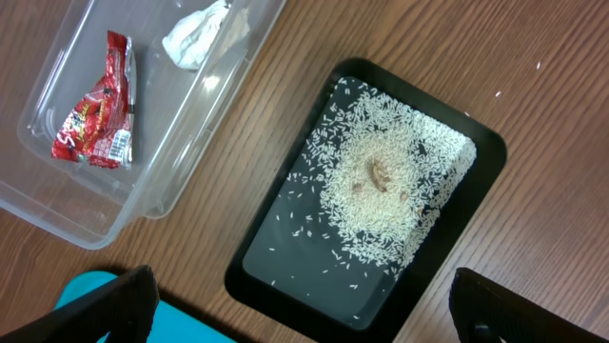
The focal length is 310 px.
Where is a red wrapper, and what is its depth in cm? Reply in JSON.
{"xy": [93, 134], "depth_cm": 30.3}
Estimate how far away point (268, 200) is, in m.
0.342
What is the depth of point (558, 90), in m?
0.319
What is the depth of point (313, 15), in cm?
31.7
